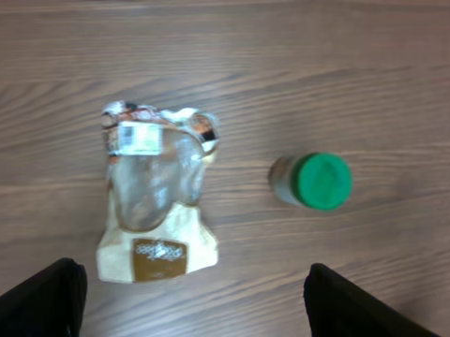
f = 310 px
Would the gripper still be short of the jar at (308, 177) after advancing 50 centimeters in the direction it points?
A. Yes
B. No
B. No

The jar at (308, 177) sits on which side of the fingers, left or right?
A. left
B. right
B. right

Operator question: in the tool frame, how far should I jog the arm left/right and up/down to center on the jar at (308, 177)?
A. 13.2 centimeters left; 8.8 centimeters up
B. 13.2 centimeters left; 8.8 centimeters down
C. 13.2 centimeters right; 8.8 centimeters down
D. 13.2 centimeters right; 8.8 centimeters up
C. 13.2 centimeters right; 8.8 centimeters down

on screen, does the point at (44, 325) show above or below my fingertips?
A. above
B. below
B. below

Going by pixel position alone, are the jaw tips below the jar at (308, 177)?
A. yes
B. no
A. yes

